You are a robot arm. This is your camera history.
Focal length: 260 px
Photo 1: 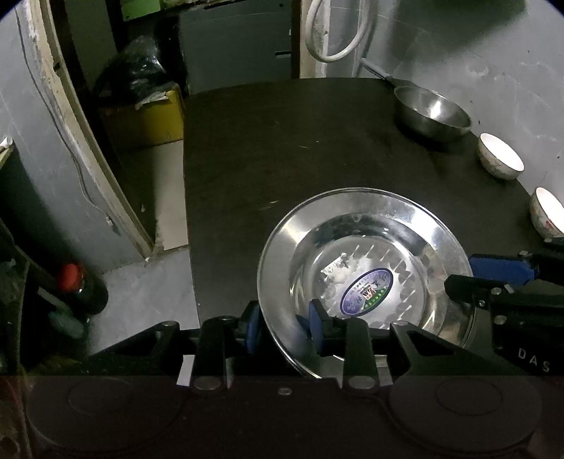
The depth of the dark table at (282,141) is 31.5 cm.
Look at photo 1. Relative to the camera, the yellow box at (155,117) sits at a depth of 137.3 cm.
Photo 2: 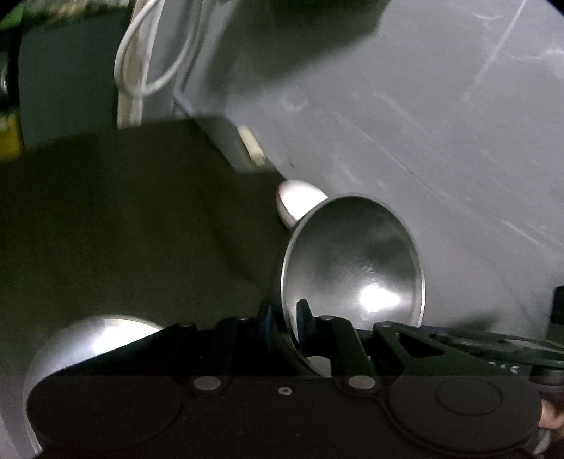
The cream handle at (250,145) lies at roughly 44.9 cm from the camera.
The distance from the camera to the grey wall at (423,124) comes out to 25.8 cm.
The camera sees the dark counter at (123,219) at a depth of 27.6 cm.
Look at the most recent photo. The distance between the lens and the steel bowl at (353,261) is 19.2 cm.
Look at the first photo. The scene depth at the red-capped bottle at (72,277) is 79.4 cm.
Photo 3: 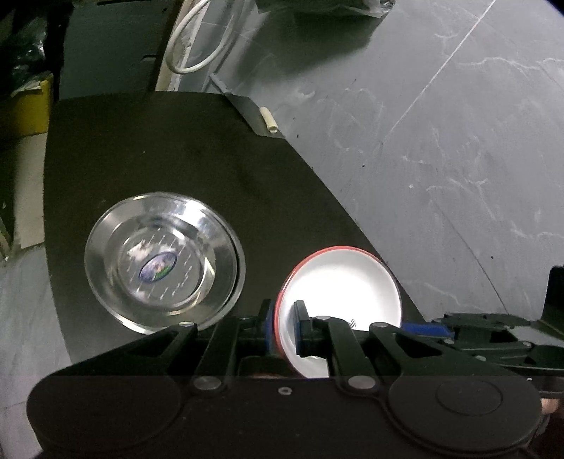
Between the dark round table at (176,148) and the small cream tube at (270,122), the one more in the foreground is the dark round table.
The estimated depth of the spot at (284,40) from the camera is 49.3 cm.
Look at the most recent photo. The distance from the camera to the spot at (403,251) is 44.4 cm.
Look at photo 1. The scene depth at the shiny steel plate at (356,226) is 20.5 cm.
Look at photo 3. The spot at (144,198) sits 26.8 cm from the camera.
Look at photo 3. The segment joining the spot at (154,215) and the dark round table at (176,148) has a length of 16.9 cm.
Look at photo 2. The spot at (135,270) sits 24.6 cm from the camera.
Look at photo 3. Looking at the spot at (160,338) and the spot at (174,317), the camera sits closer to the spot at (160,338).
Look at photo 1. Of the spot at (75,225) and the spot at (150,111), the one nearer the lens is the spot at (75,225).
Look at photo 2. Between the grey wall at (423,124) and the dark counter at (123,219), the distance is 37.9 cm.
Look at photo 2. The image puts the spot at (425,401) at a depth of 4.6 cm.
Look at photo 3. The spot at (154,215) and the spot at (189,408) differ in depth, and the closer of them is the spot at (189,408).
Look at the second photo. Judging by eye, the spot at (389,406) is 4.8 cm from the camera.
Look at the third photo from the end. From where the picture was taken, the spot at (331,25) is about 55.1 cm away.
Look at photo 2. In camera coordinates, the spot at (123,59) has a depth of 36.6 cm.
